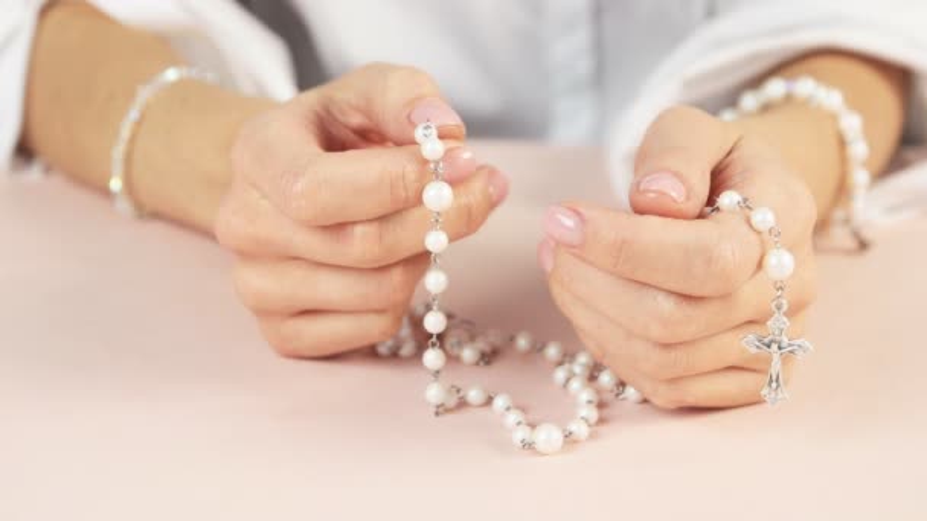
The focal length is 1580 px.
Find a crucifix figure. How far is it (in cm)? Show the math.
Position in the image: (776, 352)
Endpoints: (773, 404), (778, 310)
Size in pixels = sqrt((778 - 773)^2 + (404 - 310)^2) = 94 px
Actual size: about 3.2 cm
Distance = focal length * actual size / size in pixels = 1580 * 3.2 / 94 = 53.8 cm
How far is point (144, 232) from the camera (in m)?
0.749
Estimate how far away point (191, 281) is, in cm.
69.2
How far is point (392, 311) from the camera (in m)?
0.593
